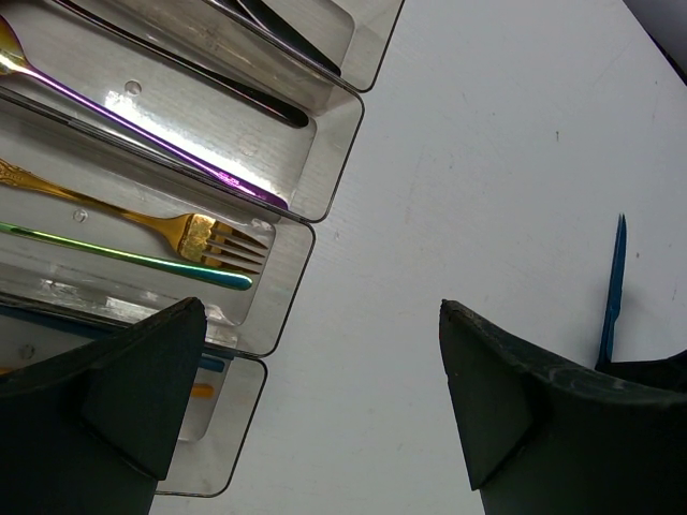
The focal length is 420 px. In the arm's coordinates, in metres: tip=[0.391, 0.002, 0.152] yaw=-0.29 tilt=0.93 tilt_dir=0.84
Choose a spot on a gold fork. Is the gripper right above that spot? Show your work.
Gold fork: pixel (204, 240)
Spot straight below the gripper: (221, 274)
Offset right in the image ≈ -0.013 m
Offset up in the image ≈ 0.021 m
Image right, in the arm's axes = (cos(yaw), sin(yaw)) = (cos(-0.29), sin(-0.29)) = (0.958, -0.286)
Image up, in the arm's axes = (-sin(yaw), cos(yaw)) = (0.286, 0.958)
Move = offset right * image right + offset up * image up = -0.013 * (0.958, -0.286) + 0.021 * (0.286, 0.958) = (-0.006, 0.024) m
Goal = tip + move = (0.391, 0.002) + (-0.006, 0.024) = (0.385, 0.026) m
Distance to move = sqrt((-0.006)^2 + 0.024^2) = 0.025 m
Lined up (within 0.02 m)? 0.025 >= 0.02, so no
